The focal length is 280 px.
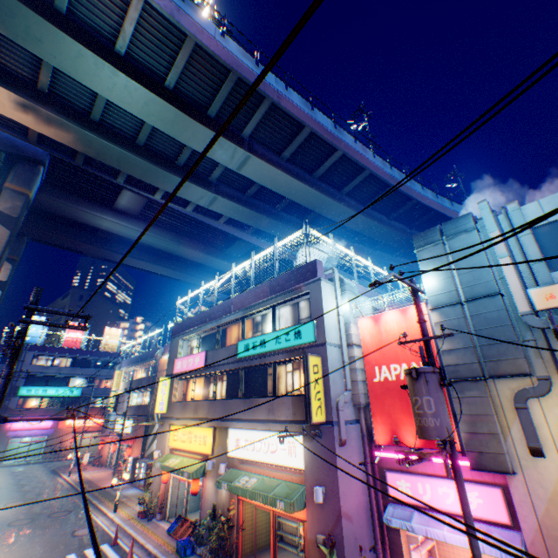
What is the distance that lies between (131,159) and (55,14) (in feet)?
26.3

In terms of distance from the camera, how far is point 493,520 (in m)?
8.30

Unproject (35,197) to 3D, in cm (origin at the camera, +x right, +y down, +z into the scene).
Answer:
(-2246, -751, 2572)

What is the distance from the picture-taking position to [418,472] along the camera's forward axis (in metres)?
10.1

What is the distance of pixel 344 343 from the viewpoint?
12406 mm

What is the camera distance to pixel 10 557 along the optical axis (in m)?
13.8

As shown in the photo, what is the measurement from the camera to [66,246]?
33.5 metres

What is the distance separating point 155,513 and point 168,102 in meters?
25.8

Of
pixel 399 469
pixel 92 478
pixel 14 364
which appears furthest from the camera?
pixel 92 478

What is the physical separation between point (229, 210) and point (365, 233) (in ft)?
47.7

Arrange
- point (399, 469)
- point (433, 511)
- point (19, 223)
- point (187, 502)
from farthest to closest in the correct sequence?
1. point (19, 223)
2. point (187, 502)
3. point (399, 469)
4. point (433, 511)

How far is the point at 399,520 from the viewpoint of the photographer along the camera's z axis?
31.5 ft

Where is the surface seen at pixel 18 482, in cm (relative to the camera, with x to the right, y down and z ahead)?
(-2625, 2053, 2814)

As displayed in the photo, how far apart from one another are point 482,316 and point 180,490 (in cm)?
2082

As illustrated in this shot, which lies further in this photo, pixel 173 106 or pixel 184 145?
pixel 184 145

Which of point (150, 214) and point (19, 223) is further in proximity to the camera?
point (150, 214)

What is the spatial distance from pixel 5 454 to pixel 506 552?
187 ft

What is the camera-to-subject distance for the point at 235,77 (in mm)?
16906

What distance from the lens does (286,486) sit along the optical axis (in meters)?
11.2

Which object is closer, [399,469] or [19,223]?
[399,469]

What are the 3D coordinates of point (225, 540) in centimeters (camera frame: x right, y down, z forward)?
(-245, 1192, 1273)

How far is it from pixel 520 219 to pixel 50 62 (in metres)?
22.9

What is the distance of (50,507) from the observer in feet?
67.8
